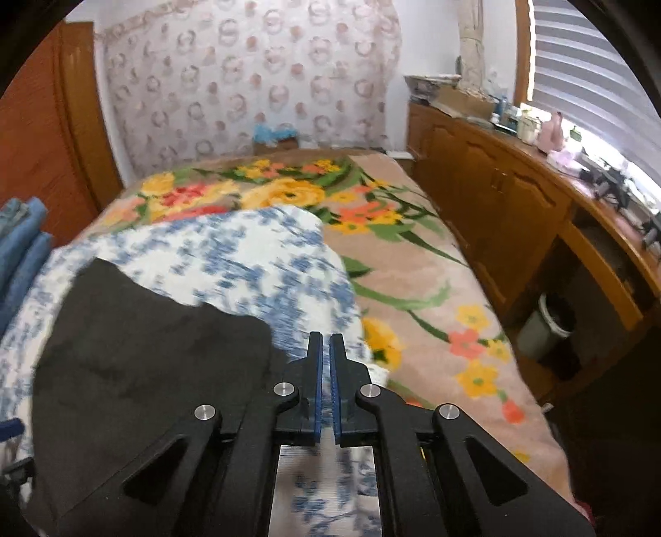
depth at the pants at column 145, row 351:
145 mm
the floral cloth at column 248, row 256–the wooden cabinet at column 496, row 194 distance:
1159 mm
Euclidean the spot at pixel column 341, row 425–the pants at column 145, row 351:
157 mm
